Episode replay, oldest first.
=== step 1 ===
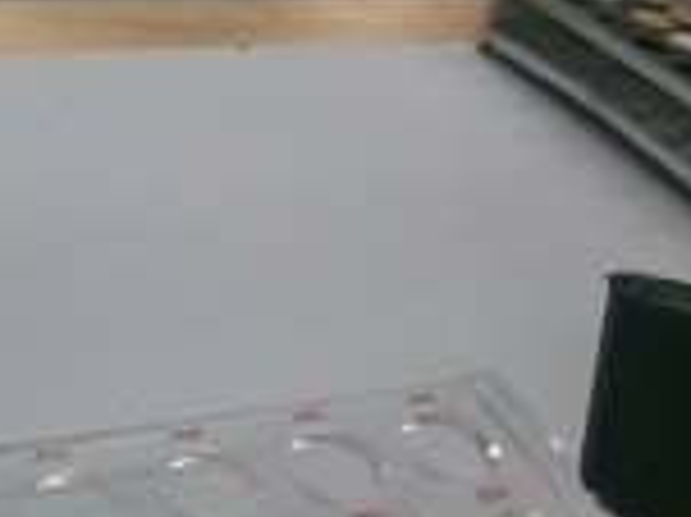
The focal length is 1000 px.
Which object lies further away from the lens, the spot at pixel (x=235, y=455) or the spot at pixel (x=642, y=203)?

spot at pixel (x=642, y=203)

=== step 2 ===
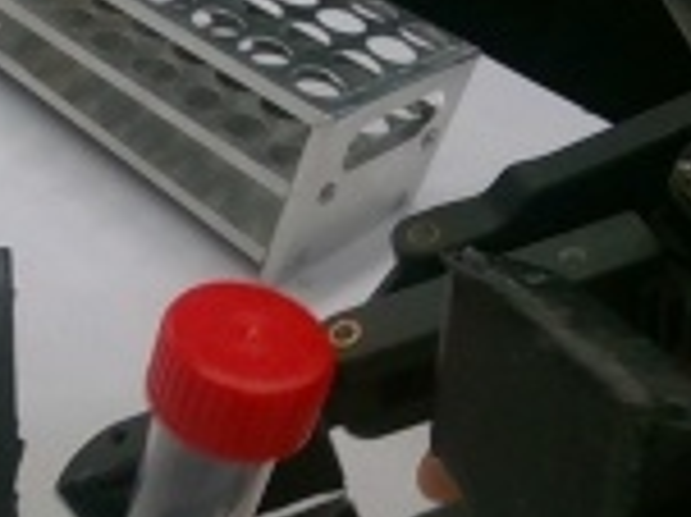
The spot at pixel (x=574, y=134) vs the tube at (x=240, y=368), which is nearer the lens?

tube at (x=240, y=368)

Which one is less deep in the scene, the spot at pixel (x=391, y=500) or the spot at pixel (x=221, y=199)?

spot at pixel (x=391, y=500)

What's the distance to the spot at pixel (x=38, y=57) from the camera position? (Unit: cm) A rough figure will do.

41

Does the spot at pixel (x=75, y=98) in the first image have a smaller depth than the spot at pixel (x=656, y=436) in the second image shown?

No.

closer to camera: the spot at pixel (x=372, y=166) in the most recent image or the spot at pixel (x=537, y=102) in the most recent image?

spot at pixel (x=372, y=166) in the most recent image

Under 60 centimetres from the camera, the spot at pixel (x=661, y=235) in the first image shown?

Yes.

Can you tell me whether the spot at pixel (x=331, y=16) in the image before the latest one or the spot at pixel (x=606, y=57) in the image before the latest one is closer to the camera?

spot at pixel (x=606, y=57) in the image before the latest one

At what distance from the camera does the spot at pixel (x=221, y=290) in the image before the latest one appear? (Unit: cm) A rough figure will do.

32

